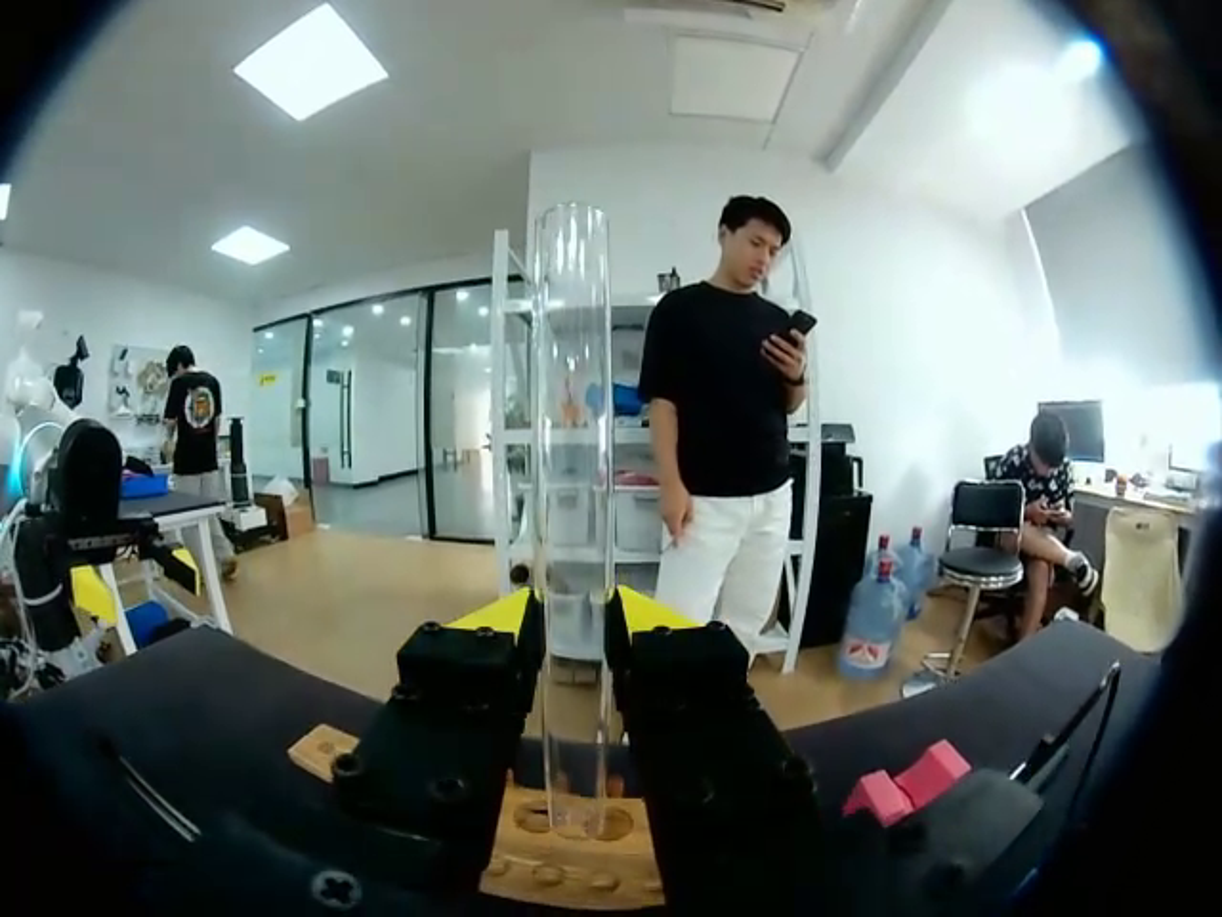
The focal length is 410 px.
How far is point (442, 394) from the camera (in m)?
3.372
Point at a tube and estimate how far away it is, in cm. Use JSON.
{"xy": [569, 319], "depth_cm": 10.0}
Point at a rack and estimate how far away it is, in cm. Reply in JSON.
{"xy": [510, 310], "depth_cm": 136.5}
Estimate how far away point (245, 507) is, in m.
2.616
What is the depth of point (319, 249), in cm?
269.0
